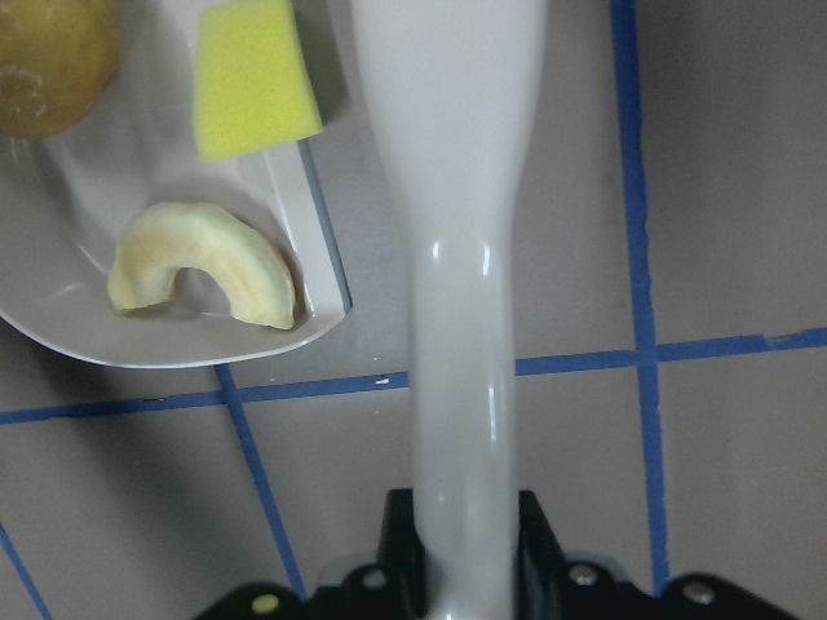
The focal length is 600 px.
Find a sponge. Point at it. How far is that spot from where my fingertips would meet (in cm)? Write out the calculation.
Where the fingertips would meet: pixel (460, 528), depth ≈ 16.0 cm
Sponge: pixel (253, 93), depth ≈ 27.0 cm
Forward = object depth − fingertip depth = 27.0 − 16.0 = 11.0 cm
Right of the fingertips ≈ -8.5 cm
Down from the fingertips ≈ -15.6 cm
Distance = √(forward² + right² + down²) = √(11.0² + (-8.5)² + (-15.6)²) = 20.9 cm
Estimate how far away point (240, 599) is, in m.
0.10
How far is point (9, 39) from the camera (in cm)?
26.0
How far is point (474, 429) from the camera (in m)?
0.12
